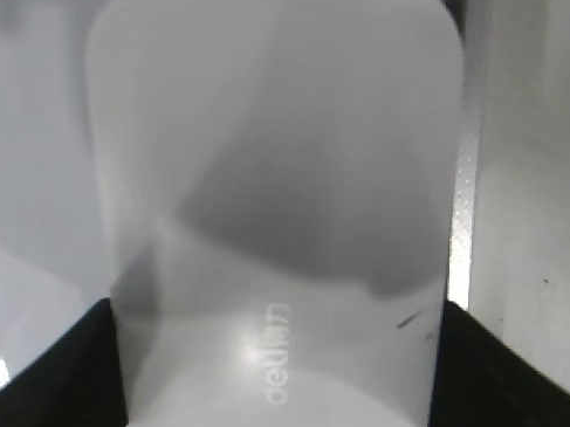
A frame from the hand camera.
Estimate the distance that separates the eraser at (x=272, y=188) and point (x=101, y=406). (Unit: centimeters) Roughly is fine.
Around 5 centimeters
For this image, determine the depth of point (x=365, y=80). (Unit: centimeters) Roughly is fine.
Around 9 centimeters
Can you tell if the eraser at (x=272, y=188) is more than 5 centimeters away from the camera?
Yep
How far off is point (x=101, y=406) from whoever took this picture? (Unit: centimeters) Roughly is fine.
Around 10 centimeters
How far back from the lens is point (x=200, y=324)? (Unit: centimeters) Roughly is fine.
Around 10 centimeters
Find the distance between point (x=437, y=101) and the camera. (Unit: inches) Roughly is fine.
Around 4 inches
